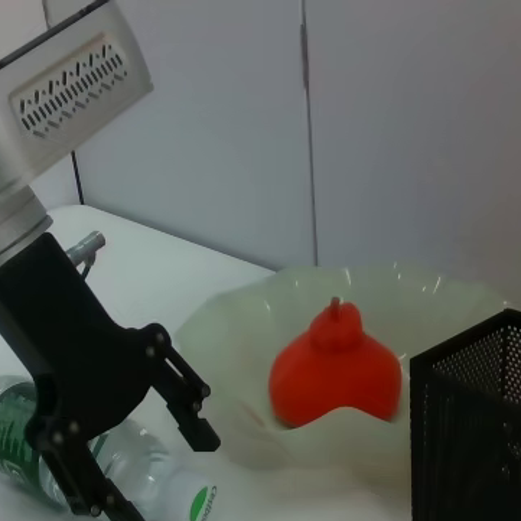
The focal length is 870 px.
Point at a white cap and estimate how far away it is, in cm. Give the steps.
Pixel: (186, 498)
Endpoints: (161, 498), (213, 509)
Size in pixels = √((213 − 161)² + (509 − 498)²) = 53 px
True size ≈ 2.8 cm
Depth = focal length × true size ÷ size in pixels = 870 × 2.8 ÷ 53 = 46.0 cm
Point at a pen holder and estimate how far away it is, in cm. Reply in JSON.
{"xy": [514, 497], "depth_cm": 37.5}
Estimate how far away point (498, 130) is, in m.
0.55
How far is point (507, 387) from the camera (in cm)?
44.4
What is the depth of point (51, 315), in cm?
37.9
